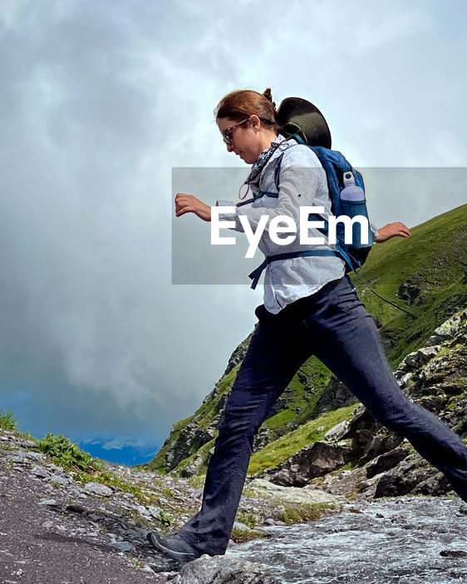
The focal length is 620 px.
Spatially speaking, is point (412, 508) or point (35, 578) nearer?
point (35, 578)

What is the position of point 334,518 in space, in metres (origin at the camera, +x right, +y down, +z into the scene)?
(2.23, 4.85, 13.87)

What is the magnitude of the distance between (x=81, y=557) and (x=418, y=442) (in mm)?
3218

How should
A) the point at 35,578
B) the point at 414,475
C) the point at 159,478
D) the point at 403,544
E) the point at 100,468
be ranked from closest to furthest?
1. the point at 35,578
2. the point at 403,544
3. the point at 100,468
4. the point at 159,478
5. the point at 414,475

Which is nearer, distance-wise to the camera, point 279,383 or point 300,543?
point 279,383

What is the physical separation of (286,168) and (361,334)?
1.70 metres

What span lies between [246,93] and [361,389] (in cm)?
320

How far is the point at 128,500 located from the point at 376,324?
5.55 metres

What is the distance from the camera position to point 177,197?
5.73 metres

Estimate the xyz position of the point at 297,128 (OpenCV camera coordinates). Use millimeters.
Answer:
(656, -1675, 6204)

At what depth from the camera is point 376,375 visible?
5705 mm

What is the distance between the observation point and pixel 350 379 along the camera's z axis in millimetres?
5822

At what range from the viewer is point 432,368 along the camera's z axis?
45986 millimetres

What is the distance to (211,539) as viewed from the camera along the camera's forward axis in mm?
6479

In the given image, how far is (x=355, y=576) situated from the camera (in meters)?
6.54

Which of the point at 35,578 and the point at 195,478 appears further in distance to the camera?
the point at 195,478

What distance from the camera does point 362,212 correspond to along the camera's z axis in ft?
19.6

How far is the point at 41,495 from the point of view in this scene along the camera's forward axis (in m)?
8.52

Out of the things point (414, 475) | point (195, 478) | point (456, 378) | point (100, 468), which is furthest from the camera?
point (456, 378)

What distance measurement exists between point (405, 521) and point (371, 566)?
253 inches

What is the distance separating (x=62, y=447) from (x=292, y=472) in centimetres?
3960

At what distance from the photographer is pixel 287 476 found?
4936 cm

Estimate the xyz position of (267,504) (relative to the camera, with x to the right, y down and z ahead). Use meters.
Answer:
(0.76, 4.41, 13.61)
